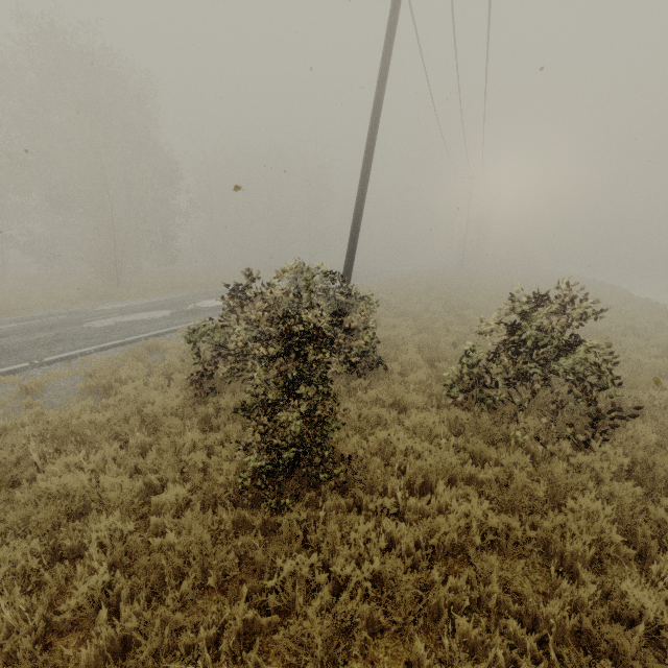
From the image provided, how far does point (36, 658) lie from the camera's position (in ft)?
9.79

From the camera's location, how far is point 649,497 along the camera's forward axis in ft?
16.7

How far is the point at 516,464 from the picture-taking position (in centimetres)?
537

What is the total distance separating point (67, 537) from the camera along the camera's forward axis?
4016 mm

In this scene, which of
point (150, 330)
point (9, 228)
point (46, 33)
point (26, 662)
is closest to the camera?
point (26, 662)

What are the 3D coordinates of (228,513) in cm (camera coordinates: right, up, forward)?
(-145, -244, 456)

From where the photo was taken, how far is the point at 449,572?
12.8 feet

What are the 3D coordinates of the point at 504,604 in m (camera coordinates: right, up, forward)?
(1.76, -2.79, 3.44)

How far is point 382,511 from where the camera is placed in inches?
188

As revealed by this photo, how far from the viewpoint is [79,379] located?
8594mm

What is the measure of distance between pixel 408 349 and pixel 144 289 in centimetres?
1915

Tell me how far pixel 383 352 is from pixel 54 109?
31.0m

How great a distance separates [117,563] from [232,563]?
1.28 meters

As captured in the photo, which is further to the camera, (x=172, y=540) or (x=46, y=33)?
(x=46, y=33)

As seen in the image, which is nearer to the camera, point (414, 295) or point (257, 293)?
point (257, 293)

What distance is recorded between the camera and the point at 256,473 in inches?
175

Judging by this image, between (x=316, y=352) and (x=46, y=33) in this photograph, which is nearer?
(x=316, y=352)

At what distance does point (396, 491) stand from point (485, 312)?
14674 mm

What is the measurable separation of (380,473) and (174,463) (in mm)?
3194

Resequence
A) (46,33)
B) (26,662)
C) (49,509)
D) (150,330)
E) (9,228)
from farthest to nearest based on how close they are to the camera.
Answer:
(9,228)
(46,33)
(150,330)
(49,509)
(26,662)

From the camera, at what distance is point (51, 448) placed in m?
5.70

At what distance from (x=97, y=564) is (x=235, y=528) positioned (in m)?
1.40

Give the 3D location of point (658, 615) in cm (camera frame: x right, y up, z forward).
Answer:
(305, -265, 315)
